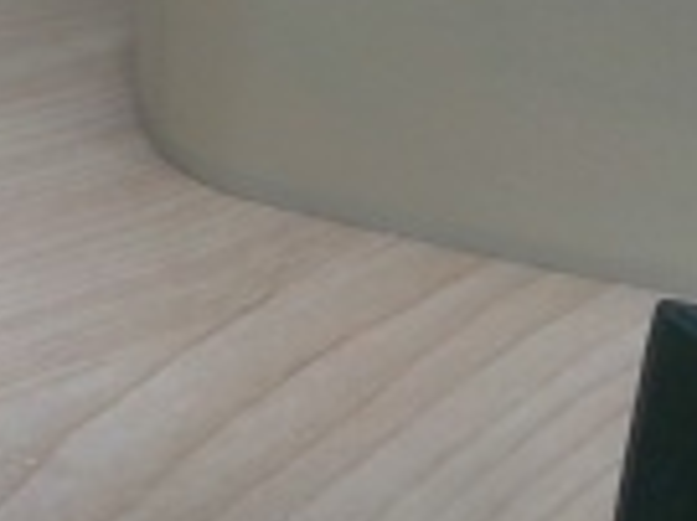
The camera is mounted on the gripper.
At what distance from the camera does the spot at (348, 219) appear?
193 mm
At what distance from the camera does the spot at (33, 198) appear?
184 mm
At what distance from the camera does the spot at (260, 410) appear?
164 mm
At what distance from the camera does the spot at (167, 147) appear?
194 mm
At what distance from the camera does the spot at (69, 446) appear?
153 mm
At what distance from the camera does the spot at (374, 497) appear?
158 mm
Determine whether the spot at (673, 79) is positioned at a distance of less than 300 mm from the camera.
yes
